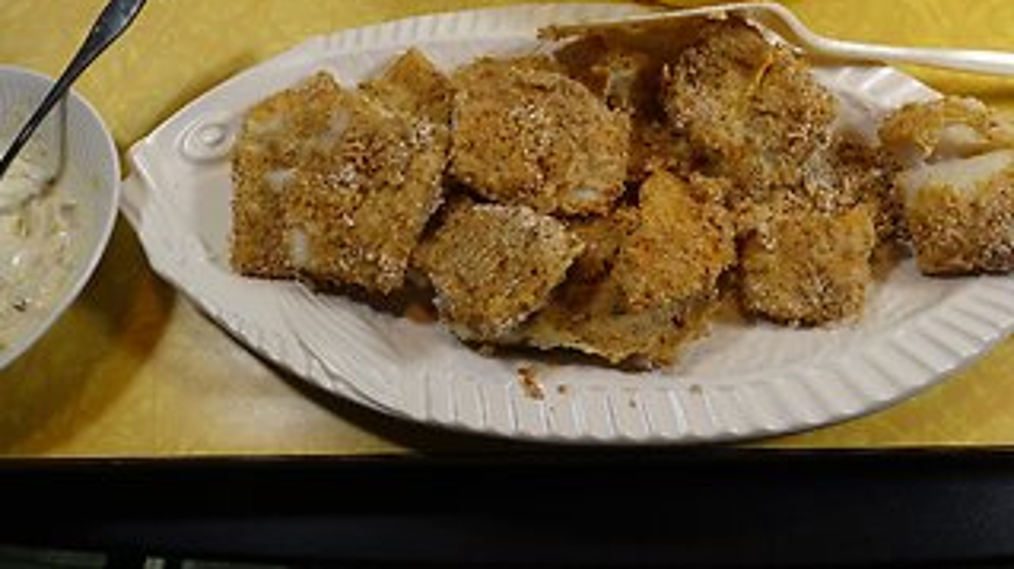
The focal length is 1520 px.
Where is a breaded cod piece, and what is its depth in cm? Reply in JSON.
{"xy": [360, 189], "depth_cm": 65.7}
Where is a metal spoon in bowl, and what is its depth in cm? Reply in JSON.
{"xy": [84, 55], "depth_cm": 70.0}
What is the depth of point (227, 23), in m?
0.812
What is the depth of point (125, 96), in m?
0.783
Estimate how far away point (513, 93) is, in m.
0.685
